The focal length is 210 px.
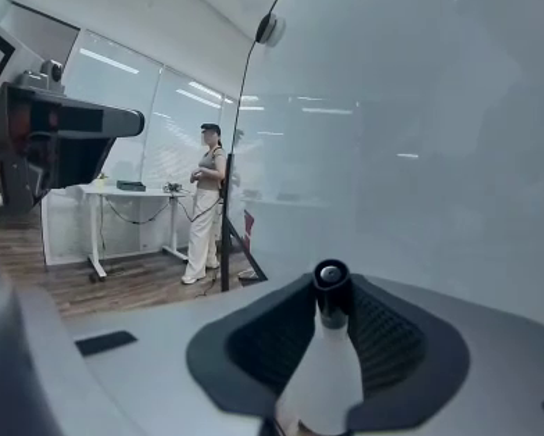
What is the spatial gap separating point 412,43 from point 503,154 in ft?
0.355

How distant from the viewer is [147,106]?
236.0cm

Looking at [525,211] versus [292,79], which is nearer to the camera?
[525,211]

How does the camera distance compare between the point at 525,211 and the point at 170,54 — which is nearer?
the point at 525,211

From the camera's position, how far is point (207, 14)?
2.243m

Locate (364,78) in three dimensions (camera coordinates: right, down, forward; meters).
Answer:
(0.080, -0.127, 0.150)

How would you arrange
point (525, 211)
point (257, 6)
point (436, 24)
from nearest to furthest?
1. point (525, 211)
2. point (436, 24)
3. point (257, 6)

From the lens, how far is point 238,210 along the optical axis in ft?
2.539

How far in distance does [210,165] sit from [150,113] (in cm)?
113.8

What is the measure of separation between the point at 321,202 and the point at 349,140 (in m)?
0.078

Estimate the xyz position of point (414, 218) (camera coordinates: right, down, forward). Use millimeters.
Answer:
(90, 4, 115)

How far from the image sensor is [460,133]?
77 mm

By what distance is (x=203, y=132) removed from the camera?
88.98 inches

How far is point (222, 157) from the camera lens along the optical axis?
229.6cm

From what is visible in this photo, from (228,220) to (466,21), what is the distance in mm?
1051

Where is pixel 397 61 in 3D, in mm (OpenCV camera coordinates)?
(92, -119, 111)

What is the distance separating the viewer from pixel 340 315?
10.7 centimetres

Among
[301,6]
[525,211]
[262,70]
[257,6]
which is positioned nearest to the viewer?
[525,211]

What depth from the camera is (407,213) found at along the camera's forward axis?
0.395 feet

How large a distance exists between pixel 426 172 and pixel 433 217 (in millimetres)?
28

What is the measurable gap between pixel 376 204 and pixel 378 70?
0.118m

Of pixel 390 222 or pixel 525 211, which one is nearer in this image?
pixel 525 211

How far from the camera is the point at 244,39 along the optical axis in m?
2.849
